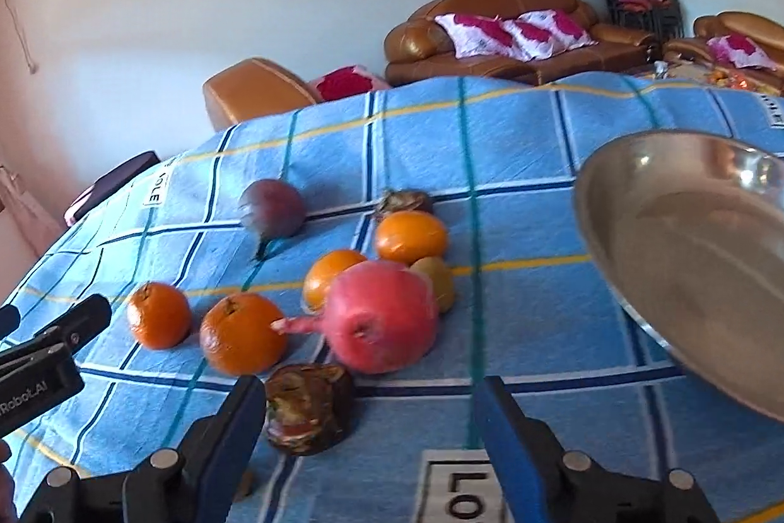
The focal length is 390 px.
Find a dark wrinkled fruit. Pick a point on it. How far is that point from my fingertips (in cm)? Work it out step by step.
Where the fingertips would meet: pixel (370, 388), depth ≈ 12.9 cm
Dark wrinkled fruit: pixel (274, 209), depth ≈ 27.3 cm
Ahead = object depth − fingertip depth = 27.3 − 12.9 = 14.4 cm
Right of the fingertips ≈ -6.9 cm
Down from the fingertips ≈ -8.8 cm
Distance = √(ahead² + right² + down²) = √(14.4² + (-6.9)² + (-8.8)²) = 18.2 cm
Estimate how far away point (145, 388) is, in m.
0.214
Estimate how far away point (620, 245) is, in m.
0.190
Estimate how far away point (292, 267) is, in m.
0.268
